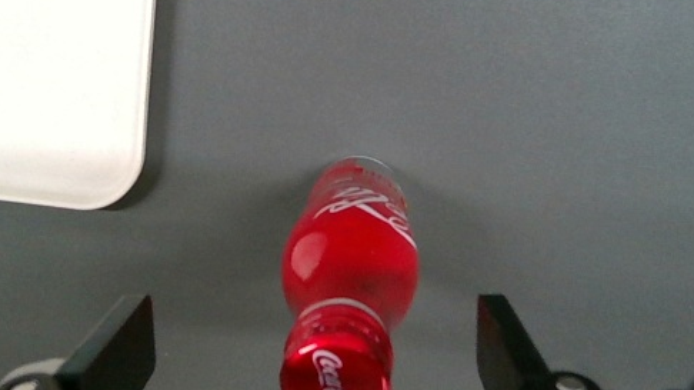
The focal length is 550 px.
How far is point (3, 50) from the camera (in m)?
0.311
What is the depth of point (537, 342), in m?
0.318
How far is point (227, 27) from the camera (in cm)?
30.7
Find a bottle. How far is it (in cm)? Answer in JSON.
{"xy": [351, 265], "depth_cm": 17.7}
